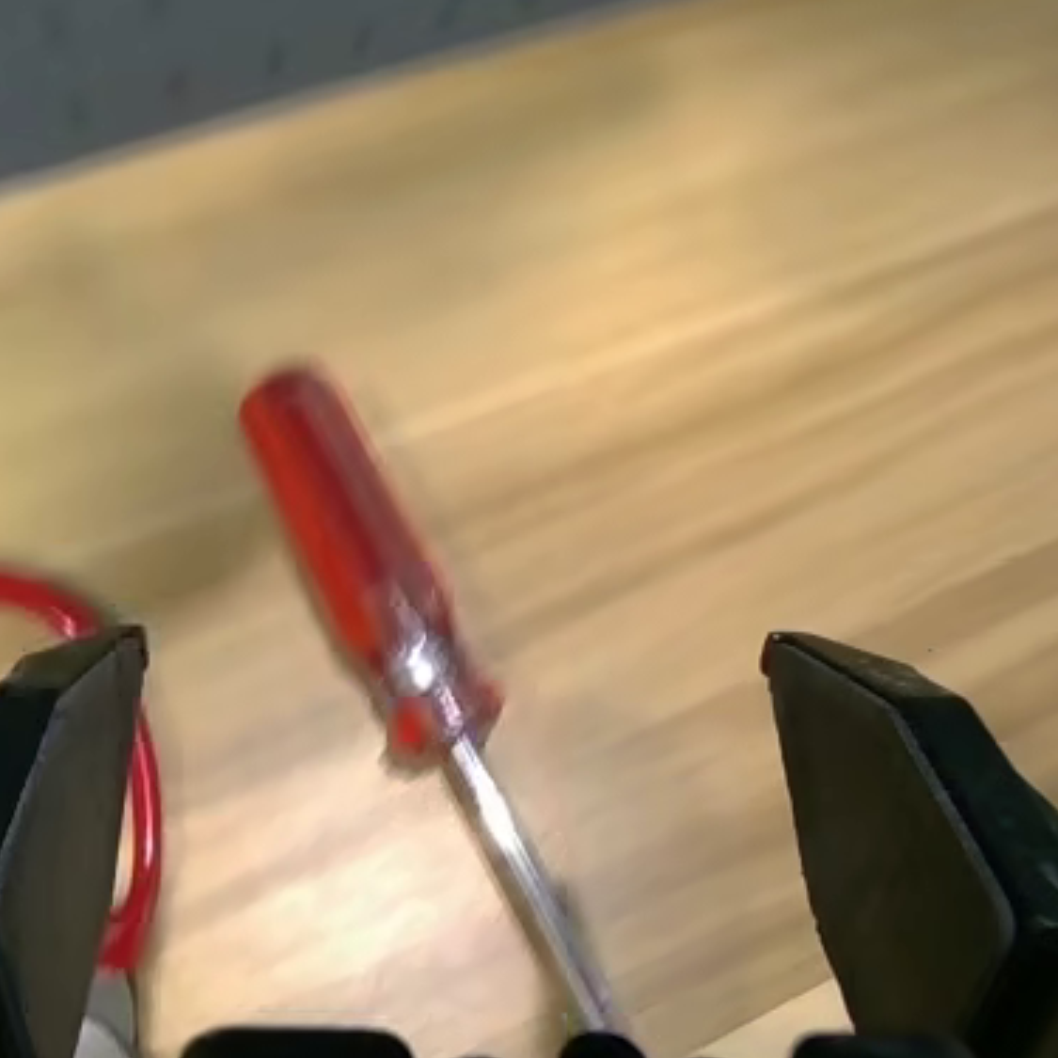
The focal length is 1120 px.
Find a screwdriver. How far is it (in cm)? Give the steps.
Position in the image: (371, 576)
Endpoints: (388, 730), (489, 680)
Size in the image = √((489 − 388)² + (730 − 680)²) = 113 px
Physical size ≈ 2.1 cm
Distance from the camera = focal length × physical size ÷ size in the image = 1120 × 2.1 ÷ 113 = 20.8 cm
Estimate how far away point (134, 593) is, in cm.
22.6
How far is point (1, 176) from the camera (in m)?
0.257
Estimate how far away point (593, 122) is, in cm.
27.7
